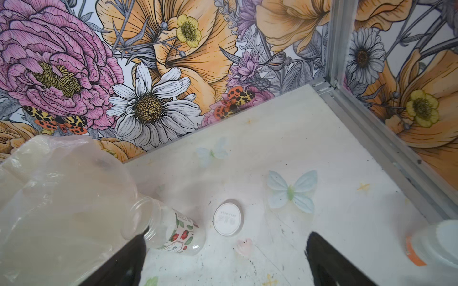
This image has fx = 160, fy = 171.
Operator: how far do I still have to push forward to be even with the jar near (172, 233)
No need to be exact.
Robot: approx. 114 mm
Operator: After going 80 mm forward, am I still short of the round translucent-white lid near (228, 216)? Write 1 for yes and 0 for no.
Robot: 1
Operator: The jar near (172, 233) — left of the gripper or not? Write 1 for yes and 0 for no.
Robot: 1
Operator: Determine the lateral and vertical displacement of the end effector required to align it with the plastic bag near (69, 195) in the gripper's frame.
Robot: left 210 mm, then down 59 mm
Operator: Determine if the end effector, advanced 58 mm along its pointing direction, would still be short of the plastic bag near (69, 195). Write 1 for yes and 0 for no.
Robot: 1
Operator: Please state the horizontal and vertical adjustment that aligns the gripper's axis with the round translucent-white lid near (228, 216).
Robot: right 5 mm, then down 188 mm
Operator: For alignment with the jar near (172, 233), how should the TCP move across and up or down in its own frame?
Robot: left 87 mm, then down 145 mm
